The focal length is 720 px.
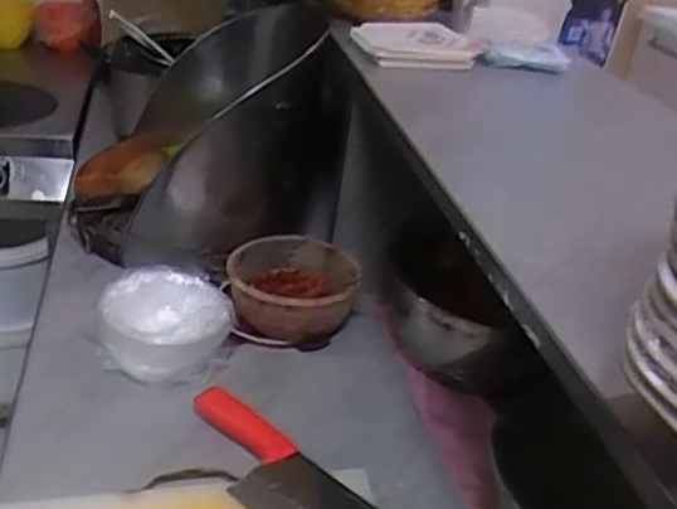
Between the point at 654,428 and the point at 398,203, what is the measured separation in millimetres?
595

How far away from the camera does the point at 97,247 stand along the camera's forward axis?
99.0cm

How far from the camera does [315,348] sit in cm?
92.3

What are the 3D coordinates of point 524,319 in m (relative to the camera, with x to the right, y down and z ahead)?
(0.126, 0.044, 0.490)

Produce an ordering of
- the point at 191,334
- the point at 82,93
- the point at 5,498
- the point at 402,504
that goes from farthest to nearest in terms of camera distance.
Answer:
the point at 82,93 > the point at 191,334 > the point at 402,504 > the point at 5,498

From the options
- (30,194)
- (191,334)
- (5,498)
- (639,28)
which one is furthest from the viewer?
(639,28)

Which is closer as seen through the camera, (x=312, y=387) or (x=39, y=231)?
(x=312, y=387)

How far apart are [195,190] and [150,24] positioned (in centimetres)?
47.9

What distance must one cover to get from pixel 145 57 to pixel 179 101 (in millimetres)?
84

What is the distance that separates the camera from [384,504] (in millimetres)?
716

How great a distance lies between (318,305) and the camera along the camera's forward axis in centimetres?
86.8

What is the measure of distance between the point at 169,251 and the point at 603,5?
97.5 centimetres

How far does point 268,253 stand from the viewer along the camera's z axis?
3.270ft

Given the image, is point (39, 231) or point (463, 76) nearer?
point (463, 76)

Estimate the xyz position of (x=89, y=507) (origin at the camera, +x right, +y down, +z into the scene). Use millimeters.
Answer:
(-228, 231, 663)

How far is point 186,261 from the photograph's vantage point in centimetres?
100.1

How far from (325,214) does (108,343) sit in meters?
0.41

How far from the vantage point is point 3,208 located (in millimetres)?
1169

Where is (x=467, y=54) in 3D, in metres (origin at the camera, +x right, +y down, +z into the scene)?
(0.156, -0.242, 0.876)

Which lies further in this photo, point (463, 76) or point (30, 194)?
point (30, 194)

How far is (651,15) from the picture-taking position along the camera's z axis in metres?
1.66

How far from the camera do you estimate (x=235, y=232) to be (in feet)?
3.26

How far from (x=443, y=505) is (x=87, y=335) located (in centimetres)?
45.1
